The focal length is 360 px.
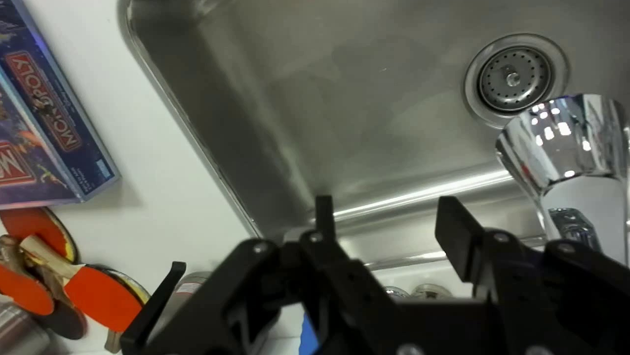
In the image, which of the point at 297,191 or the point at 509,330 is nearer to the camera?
the point at 509,330

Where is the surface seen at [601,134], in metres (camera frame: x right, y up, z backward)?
(0.132, 0.020, -0.166)

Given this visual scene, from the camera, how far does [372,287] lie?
91 mm

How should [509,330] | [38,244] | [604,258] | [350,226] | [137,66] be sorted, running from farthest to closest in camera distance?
[38,244], [350,226], [137,66], [604,258], [509,330]

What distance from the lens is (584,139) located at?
6.59 inches

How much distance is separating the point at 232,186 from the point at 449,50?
1.076ft

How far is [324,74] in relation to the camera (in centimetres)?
50.4

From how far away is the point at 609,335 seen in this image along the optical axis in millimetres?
102

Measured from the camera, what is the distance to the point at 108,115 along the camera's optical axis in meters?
0.47

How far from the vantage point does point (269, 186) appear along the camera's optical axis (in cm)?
57.5

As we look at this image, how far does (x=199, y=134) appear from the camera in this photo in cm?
46.9

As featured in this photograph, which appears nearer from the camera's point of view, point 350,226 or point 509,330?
point 509,330

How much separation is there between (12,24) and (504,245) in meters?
0.54

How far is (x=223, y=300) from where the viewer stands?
0.304 feet

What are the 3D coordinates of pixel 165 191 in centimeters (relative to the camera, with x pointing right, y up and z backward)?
(-21.0, -2.0, -51.2)

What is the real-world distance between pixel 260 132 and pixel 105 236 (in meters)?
0.32

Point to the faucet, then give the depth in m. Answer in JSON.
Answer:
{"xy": [566, 142], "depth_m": 0.170}

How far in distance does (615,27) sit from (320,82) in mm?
338
